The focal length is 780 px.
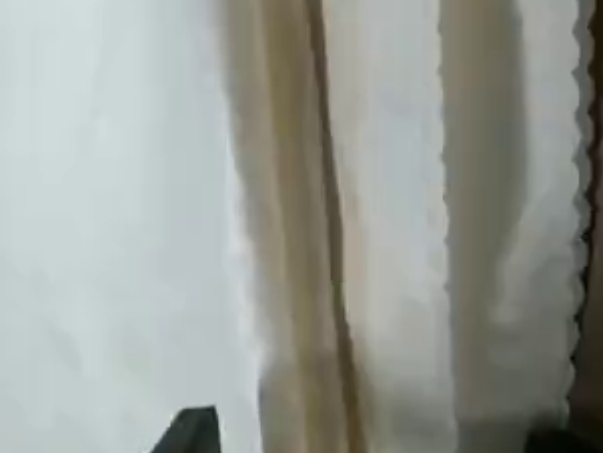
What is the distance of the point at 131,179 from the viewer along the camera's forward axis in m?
0.190

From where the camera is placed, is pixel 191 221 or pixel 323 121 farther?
pixel 191 221

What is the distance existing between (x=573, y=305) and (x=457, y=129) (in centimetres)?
3.5

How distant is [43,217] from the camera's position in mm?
219

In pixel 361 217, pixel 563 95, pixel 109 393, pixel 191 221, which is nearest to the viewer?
pixel 563 95

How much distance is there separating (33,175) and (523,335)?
0.477ft

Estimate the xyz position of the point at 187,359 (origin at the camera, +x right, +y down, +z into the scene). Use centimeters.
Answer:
(-2.5, 3.0, 18.4)

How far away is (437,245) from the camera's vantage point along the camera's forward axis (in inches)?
5.08

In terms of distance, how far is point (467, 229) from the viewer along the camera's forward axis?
0.415 feet

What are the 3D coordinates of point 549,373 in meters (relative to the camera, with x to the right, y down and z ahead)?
(0.042, 0.025, 0.128)

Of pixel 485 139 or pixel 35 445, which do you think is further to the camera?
pixel 35 445

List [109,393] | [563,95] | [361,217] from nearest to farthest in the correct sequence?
[563,95], [361,217], [109,393]

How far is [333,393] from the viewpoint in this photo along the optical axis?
0.154 m

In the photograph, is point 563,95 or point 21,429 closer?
point 563,95

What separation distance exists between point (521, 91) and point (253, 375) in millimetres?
83

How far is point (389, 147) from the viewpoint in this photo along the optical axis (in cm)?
13.3

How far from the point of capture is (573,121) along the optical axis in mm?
118

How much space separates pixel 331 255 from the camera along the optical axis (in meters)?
0.150

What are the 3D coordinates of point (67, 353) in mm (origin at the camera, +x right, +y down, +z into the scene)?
(-60, 33, 220)

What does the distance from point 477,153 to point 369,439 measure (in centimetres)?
6.0

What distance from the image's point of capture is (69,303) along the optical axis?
0.216 m

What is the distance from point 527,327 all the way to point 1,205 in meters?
0.163

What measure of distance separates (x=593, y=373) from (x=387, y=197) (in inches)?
1.79
